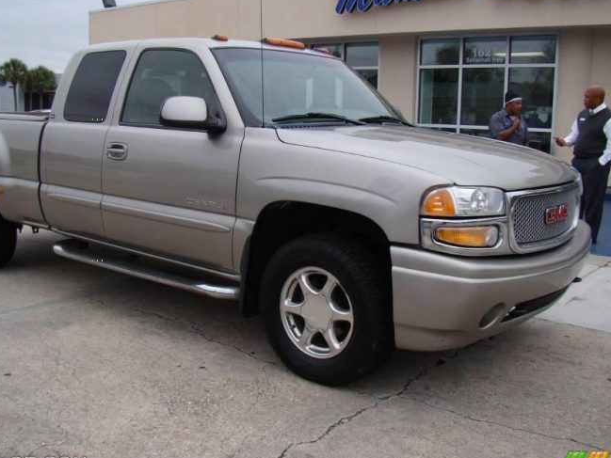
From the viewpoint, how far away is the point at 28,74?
59.7 m

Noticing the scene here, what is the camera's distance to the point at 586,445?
3164 mm

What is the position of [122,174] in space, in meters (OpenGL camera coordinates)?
(-1.28, 0.38, -4.45)

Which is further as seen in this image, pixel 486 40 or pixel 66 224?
pixel 486 40

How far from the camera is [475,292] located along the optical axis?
3.10 meters

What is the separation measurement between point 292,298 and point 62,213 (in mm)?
2243

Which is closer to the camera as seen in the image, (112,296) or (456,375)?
(456,375)

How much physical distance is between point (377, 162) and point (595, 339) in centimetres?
241

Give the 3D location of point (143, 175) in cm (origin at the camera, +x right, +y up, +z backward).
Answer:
(-109, 36, -431)

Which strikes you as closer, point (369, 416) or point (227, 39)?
point (369, 416)

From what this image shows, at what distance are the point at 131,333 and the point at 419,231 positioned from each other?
2.28 metres

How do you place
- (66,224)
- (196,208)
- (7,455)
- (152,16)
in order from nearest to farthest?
(7,455) < (196,208) < (66,224) < (152,16)

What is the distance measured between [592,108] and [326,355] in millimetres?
5400

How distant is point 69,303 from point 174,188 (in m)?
1.62

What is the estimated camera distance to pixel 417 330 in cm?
326

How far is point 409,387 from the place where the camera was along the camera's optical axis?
3.75 meters

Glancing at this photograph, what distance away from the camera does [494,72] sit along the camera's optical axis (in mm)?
13160

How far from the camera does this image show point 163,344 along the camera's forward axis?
4249 millimetres

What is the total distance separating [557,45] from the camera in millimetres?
12415

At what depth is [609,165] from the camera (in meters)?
7.45

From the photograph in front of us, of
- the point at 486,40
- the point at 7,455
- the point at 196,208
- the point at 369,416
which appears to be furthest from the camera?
the point at 486,40

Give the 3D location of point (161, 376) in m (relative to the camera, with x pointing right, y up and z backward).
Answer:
(-0.84, -0.86, -3.74)

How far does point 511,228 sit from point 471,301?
45cm
